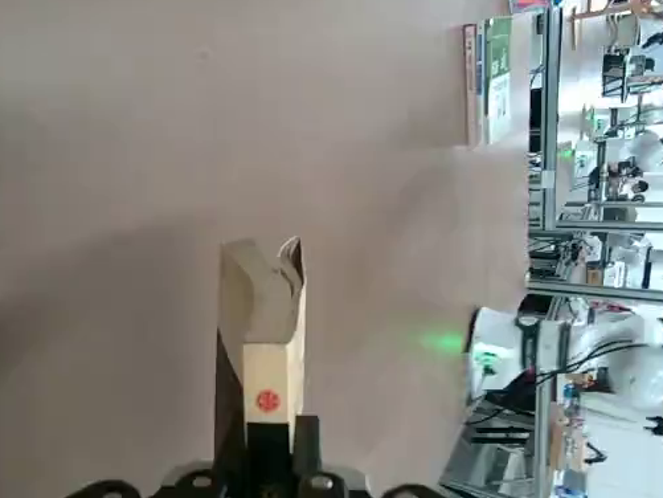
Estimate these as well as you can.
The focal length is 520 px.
Seen from the camera, the book located at [258, 327] lies at a depth of 5.3 inches.
Pixel [129, 50] has a depth from the camera of 13.9 inches.
Looking at pixel [414, 331] and pixel [282, 388], the one further back is pixel [414, 331].
In this photo, of pixel [185, 105] and pixel [479, 90], the more distant one is pixel [479, 90].
Comparing pixel [334, 8] with pixel [363, 351], the object at greater depth is pixel [363, 351].
